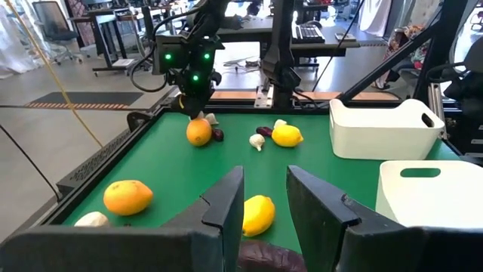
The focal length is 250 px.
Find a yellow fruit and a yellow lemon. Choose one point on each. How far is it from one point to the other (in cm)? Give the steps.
Yellow fruit: pixel (259, 214), depth ≈ 35.2 cm
Yellow lemon: pixel (287, 137), depth ≈ 53.7 cm
Gap in the image plane ≈ 13.4 cm
Depth gap = 53.7 - 35.2 = 18.5 cm
Straight-line distance = √(gap in the image plane² + depth gap²) = √(13.4² + 18.5²) = 22.8 cm
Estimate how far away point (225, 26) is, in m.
1.203
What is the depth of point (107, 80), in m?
3.844
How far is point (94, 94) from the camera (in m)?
3.344
